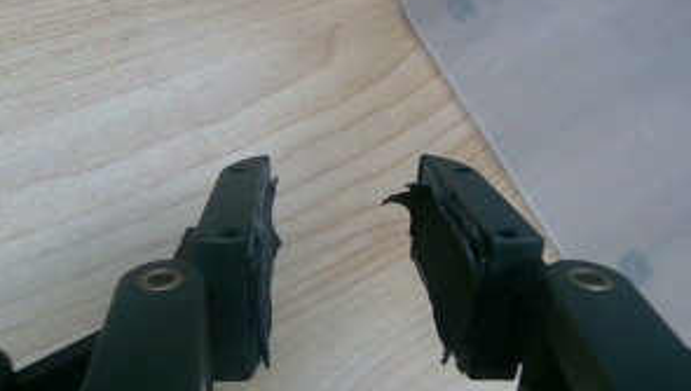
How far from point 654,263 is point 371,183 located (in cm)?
11.5

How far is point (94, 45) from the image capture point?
153 mm

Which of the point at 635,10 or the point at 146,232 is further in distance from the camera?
the point at 635,10

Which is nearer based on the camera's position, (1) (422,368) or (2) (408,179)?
(1) (422,368)

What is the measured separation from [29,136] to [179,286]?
10.0 centimetres

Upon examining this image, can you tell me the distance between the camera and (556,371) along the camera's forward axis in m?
0.072

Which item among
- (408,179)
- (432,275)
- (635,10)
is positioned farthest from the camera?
(635,10)

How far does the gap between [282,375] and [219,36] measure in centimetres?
11.0

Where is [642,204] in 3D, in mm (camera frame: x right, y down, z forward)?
(115, 4, 206)

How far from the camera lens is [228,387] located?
133mm

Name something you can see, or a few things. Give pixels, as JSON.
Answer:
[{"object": "clear box", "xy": [633, 101]}]

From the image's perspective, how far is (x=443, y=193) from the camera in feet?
0.319

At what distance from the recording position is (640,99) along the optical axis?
22.6cm

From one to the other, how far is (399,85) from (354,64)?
18 mm

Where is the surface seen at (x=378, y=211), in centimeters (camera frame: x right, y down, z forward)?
(1.0, 0.5, 16.6)

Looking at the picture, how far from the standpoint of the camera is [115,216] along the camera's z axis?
0.453 feet

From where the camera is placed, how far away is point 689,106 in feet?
0.774

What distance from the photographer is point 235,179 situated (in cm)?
9.6
